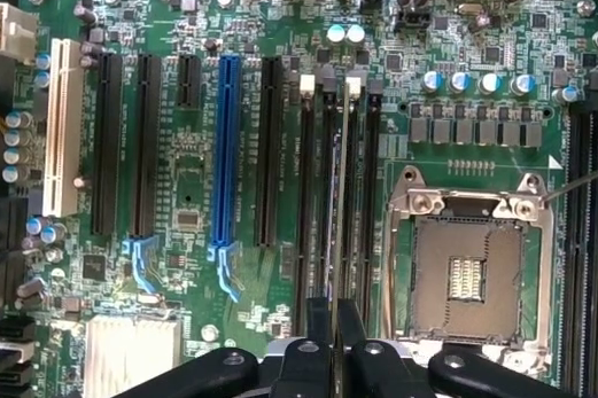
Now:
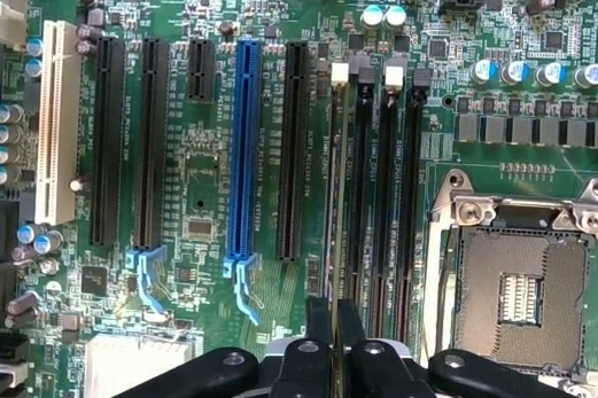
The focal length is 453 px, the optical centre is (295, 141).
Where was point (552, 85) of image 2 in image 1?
[491, 93]
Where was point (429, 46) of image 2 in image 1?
[386, 59]
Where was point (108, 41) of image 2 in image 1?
[107, 56]
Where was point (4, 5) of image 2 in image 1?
[17, 25]
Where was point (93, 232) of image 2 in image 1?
[93, 223]
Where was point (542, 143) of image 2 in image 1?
[483, 143]
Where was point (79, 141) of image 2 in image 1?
[82, 144]
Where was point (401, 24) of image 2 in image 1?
[361, 41]
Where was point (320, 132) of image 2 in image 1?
[292, 134]
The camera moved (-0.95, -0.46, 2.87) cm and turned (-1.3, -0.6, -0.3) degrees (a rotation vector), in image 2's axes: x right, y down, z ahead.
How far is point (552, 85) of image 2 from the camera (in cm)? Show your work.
In image 1: (491, 93)
Lens distortion: small
With the camera's turn undone = (491, 93) rotated by (1.3, 0.6, 0.3) degrees = (497, 83)
Parallax in x = 497 − 552 = -55 px
Pixels from centre = 497 − 295 = 202 px
Depth = (focal length × move right − pixels from centre × move ahead) / parallax = (453 × (-0.95) − 202 × 2.87) / (-55) = (-430.35 − 579.74) / (-55) = -1010.09 / (-55) = 18.4 cm
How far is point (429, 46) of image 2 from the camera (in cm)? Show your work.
In image 1: (386, 59)
Lens distortion: small
With the camera's turn undone = (386, 59) rotated by (1.3, 0.6, 0.3) degrees = (392, 49)
Parallax in x = 392 − 429 = -37 px
Pixels from centre = 392 − 295 = 97 px
Depth = (focal length × move right − pixels from centre × move ahead) / parallax = (453 × (-0.95) − 97 × 2.87) / (-37) = (-430.35 − 278.39) / (-37) = -708.74 / (-37) = 19.2 cm
